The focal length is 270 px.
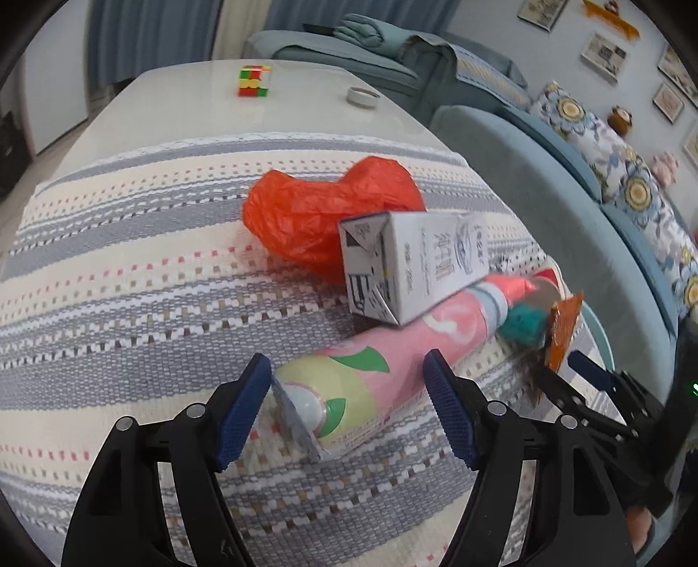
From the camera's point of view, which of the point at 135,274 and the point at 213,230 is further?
the point at 213,230

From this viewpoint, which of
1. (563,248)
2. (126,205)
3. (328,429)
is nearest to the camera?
(328,429)

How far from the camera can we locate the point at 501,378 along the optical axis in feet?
0.612

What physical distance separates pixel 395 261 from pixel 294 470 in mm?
120

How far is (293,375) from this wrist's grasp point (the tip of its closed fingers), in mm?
37

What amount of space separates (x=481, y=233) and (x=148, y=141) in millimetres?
392

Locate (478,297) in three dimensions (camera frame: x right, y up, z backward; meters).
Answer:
(0.086, -0.006, -0.164)

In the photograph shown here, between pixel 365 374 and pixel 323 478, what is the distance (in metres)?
0.071

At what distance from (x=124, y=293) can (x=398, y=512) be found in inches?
8.74

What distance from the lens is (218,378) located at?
132mm

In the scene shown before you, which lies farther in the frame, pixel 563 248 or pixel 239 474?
pixel 563 248

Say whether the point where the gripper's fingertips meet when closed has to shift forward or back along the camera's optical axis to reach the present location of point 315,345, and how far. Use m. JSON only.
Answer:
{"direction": "forward", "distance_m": 0.032}

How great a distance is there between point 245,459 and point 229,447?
2.56 inches

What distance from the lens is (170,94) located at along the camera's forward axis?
33.1 centimetres

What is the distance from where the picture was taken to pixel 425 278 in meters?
0.139

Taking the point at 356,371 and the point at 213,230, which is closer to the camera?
the point at 356,371

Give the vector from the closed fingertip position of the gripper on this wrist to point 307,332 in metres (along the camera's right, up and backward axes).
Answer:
(-0.026, 0.008, -0.035)

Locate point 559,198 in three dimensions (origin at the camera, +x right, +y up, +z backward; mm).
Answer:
(673, 289, -630)

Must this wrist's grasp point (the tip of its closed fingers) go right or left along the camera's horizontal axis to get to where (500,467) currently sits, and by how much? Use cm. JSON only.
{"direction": "right", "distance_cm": 3.8}

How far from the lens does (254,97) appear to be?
1.205ft

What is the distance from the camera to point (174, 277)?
0.155m

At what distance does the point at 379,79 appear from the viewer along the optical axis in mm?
887

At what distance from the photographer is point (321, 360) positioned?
4.32 inches

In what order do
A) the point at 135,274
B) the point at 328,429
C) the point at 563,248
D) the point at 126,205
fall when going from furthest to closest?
the point at 563,248 > the point at 126,205 > the point at 135,274 > the point at 328,429

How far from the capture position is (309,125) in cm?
33.8

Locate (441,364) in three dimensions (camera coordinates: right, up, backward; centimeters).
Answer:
(3.7, -3.1, -10.1)

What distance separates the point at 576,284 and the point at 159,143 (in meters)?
1.052
